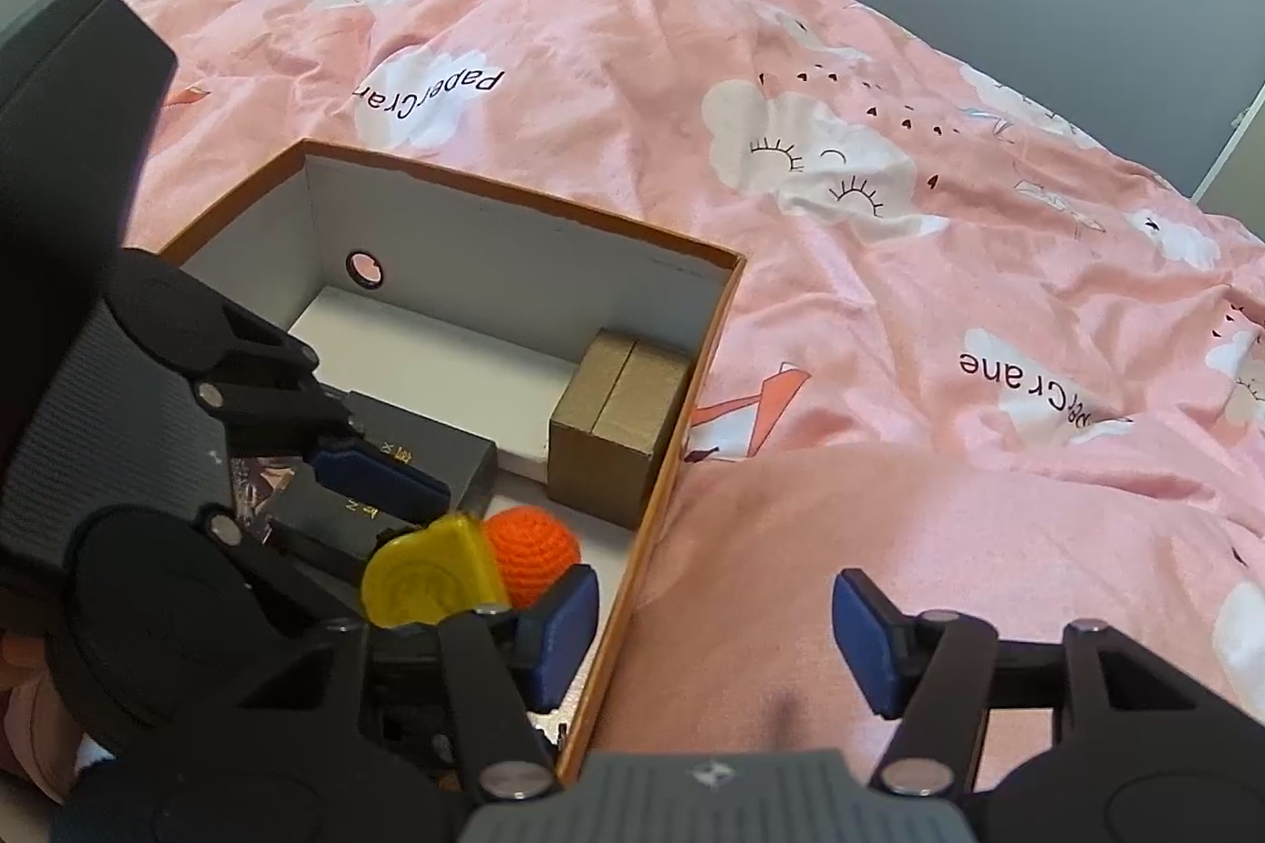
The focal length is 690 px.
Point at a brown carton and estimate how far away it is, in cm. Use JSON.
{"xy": [616, 416], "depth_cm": 26.7}
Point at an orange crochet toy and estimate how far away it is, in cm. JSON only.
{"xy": [534, 547], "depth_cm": 22.7}
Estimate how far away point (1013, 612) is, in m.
0.191
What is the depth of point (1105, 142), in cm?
162.2
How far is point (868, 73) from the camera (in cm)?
73.0
